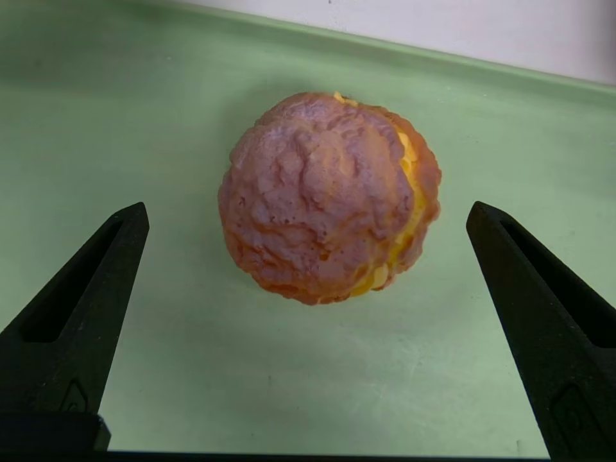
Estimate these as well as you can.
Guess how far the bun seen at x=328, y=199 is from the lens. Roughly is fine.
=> 5 in
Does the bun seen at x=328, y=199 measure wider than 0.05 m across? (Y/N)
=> Y
